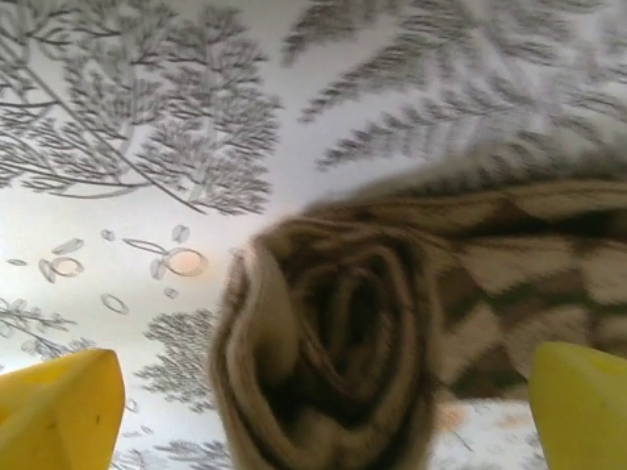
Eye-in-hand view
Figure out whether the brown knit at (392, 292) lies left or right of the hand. right
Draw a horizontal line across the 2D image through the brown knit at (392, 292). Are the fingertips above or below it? below
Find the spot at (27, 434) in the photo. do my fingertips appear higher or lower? higher
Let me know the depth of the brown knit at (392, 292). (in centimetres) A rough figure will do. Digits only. 11
